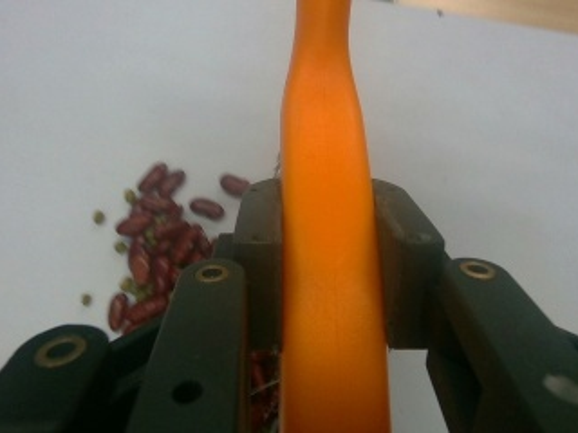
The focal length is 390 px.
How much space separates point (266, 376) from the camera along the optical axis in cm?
14.3

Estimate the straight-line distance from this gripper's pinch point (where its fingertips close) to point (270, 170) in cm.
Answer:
8.3

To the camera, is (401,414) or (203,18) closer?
(401,414)

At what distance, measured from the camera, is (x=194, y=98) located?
207mm

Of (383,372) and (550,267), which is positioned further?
(550,267)

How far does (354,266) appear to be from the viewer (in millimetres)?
80

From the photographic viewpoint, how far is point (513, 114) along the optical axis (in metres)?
0.202

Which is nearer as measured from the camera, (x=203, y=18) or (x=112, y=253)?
(x=112, y=253)

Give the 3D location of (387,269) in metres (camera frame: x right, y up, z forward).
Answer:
(0.020, -0.011, 0.080)

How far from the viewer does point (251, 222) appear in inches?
3.23

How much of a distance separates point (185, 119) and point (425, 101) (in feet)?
0.412

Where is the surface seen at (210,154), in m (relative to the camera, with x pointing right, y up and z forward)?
(-0.038, 0.030, 0.192)

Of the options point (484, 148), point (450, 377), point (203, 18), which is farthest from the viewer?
point (203, 18)

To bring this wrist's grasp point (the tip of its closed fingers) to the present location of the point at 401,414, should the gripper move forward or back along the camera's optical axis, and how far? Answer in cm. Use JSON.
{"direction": "forward", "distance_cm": 3.2}

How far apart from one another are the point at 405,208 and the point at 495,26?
0.207 m

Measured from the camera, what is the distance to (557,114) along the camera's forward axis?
7.97 inches

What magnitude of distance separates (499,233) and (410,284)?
0.122 meters

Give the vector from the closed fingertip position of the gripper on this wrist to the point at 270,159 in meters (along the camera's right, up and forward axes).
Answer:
(-0.019, 0.034, 0.079)

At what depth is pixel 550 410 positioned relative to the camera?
0.044 meters

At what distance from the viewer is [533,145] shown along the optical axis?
0.195 m

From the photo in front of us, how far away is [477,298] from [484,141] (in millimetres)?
156

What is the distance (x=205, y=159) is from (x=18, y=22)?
6.00 inches

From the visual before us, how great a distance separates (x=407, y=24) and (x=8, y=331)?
0.832 feet

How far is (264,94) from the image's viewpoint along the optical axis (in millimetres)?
208

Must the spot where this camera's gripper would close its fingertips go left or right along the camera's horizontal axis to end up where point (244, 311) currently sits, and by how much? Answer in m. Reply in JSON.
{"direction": "left", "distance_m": 0.017}

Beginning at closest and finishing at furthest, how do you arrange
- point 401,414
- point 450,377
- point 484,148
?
point 450,377 → point 401,414 → point 484,148

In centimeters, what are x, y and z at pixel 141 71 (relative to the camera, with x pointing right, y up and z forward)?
(-8.1, 8.0, 21.5)
